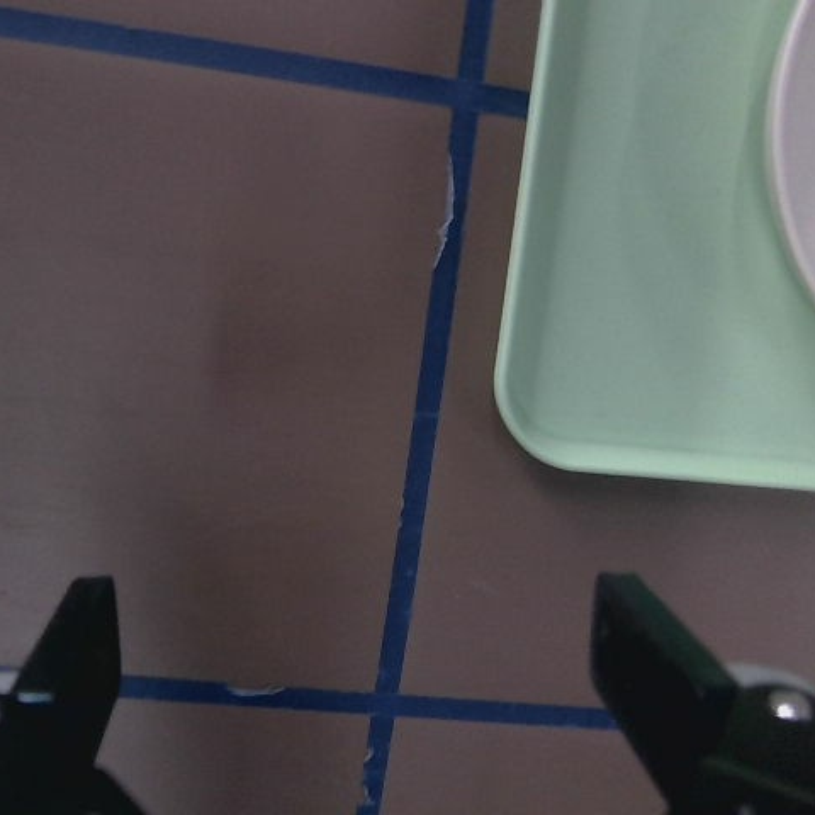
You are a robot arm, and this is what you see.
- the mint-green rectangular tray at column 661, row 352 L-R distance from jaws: 12.4 cm to the right
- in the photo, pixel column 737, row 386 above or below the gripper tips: above
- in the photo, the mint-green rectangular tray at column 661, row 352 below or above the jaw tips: above
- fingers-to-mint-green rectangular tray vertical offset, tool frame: 2.8 cm up
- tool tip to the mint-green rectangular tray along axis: 15.4 cm
